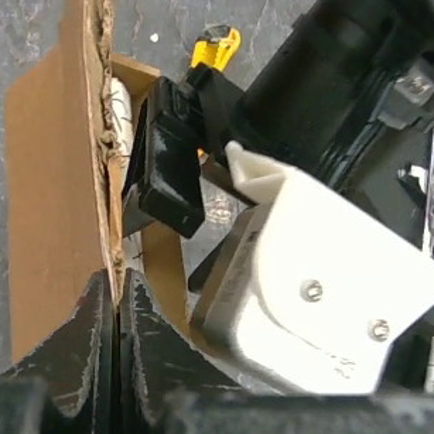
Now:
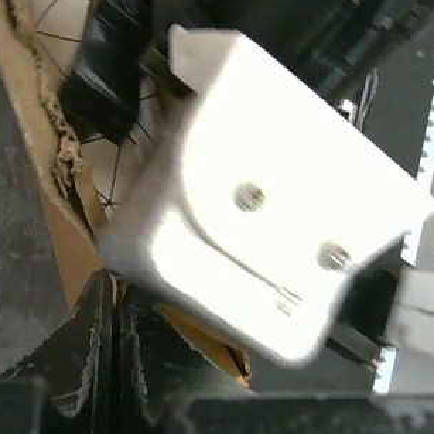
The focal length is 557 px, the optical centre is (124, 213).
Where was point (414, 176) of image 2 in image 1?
out of view
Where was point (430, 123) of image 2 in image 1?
out of view
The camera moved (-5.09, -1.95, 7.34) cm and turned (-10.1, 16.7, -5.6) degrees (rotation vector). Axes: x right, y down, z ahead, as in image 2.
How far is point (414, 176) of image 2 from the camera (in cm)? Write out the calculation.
Match in image 1: out of view, so can't triangulate
Depth by eye ≈ 37.2 cm
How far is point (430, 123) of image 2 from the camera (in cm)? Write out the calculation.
Match in image 1: out of view, so can't triangulate
Depth by eye ≈ 37.6 cm
